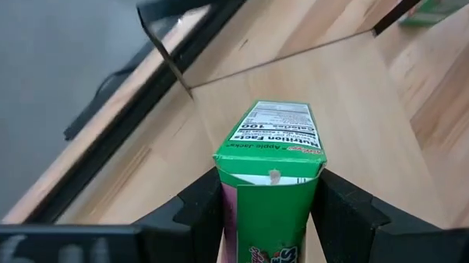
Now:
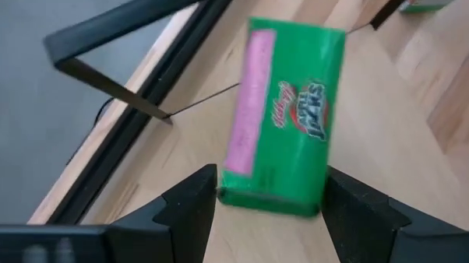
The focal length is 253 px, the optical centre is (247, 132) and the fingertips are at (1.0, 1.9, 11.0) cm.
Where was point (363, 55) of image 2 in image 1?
[362, 57]
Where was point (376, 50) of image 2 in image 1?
[374, 55]
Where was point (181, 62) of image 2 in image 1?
[204, 41]
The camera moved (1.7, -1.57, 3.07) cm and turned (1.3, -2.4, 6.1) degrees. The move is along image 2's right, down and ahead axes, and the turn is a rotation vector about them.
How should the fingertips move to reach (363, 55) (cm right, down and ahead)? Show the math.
In image 1: (362, 57)
Lens distortion: small
With the camera's turn undone = (362, 57) rotated by (-1.3, 2.4, -6.1) degrees = (366, 49)
Disparity in y = 49 - 55 = -6 px, too small to triangulate
Depth by eye ~ 22.3 cm
Right of the camera = (x - centre x) * depth / focal length = (363 - 247) * 22.3 / 253 = 10.2 cm
Down from the camera = (y - centre y) * depth / focal length = (55 - 132) * 22.3 / 253 = -6.8 cm
From the fingertips = (right, down, depth) - fingertips = (10.2, -6.8, 22.3) - (1.0, 1.9, 11.0) = (9.2, -8.7, 11.3) cm
Between the fingers? no
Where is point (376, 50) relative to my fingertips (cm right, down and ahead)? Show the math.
In image 1: (374, 55)
Lens distortion: small
With the camera's turn undone = (374, 55) rotated by (-1.3, 2.4, -6.1) degrees = (378, 46)
Disparity in y = 46 - 50 = -4 px, too small to triangulate
Depth by eye ~ 22.3 cm
Right of the camera = (x - centre x) * depth / focal length = (376 - 247) * 22.3 / 253 = 11.4 cm
Down from the camera = (y - centre y) * depth / focal length = (50 - 132) * 22.3 / 253 = -7.2 cm
From the fingertips = (right, down, depth) - fingertips = (11.4, -7.2, 22.3) - (1.0, 1.9, 11.0) = (10.4, -9.1, 11.3) cm
Between the fingers? no
